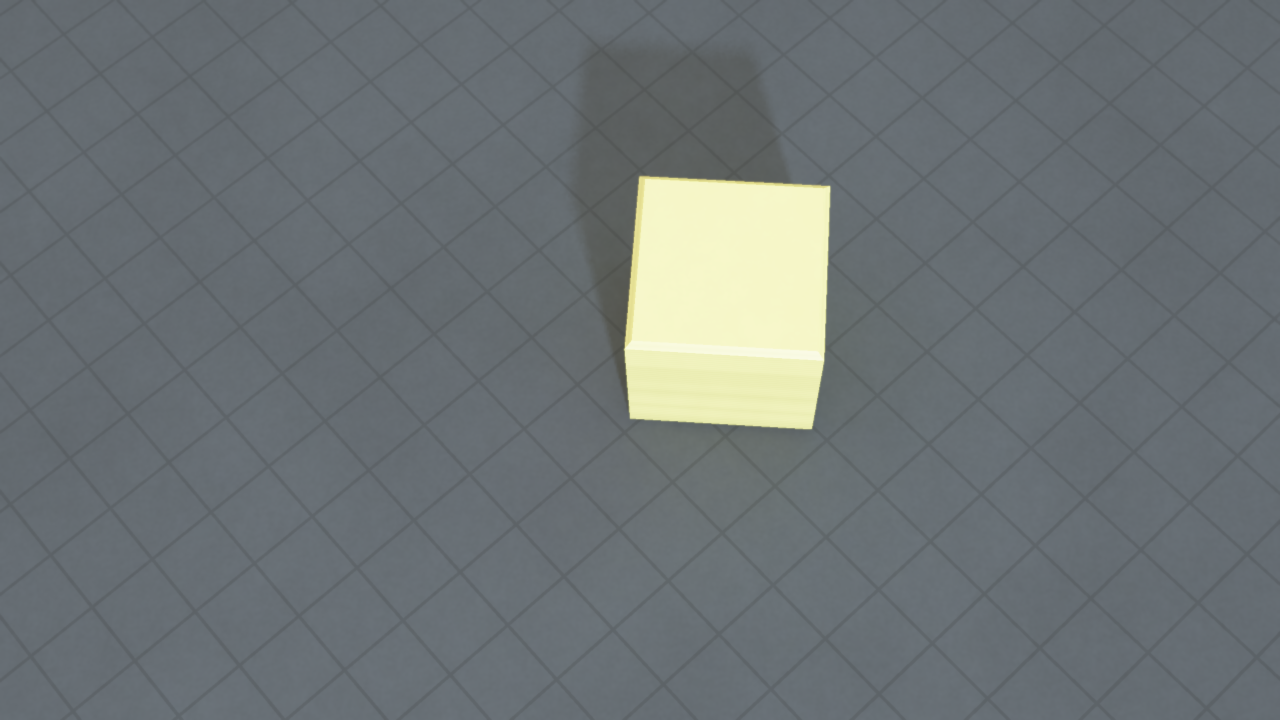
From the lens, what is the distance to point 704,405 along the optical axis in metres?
0.252

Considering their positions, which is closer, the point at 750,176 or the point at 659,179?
the point at 659,179

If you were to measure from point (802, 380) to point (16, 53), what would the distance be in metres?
0.147

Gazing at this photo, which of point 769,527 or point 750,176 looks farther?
point 750,176

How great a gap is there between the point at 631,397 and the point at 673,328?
1.9 cm

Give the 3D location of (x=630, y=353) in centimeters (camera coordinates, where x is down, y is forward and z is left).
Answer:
(-0.1, 23.7, 0.1)

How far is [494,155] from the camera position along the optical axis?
0.279 m

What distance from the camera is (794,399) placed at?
24.7 centimetres

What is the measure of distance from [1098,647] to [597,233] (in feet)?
0.322

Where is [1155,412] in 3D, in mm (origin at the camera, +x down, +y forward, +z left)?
(8, 258, -77)

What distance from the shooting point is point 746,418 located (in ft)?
0.837

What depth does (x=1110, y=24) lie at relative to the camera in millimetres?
286

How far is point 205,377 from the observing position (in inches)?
10.40

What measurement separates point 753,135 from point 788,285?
4.9 cm

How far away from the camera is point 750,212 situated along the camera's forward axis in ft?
0.795

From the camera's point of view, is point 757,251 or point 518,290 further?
point 518,290

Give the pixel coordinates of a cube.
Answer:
(727, 302)

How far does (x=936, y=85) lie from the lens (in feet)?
0.925
